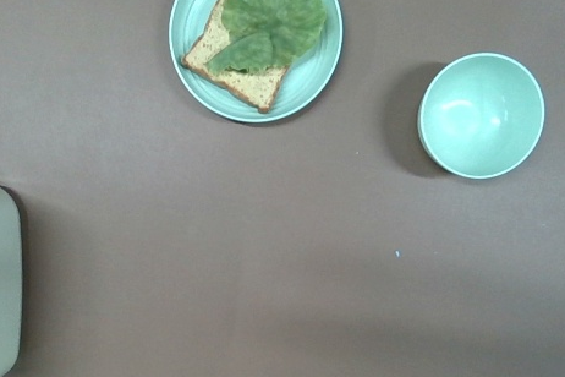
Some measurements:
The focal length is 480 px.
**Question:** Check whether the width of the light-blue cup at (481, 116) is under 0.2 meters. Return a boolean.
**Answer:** True

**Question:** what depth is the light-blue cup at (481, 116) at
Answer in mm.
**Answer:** Approximately 553 millimeters.

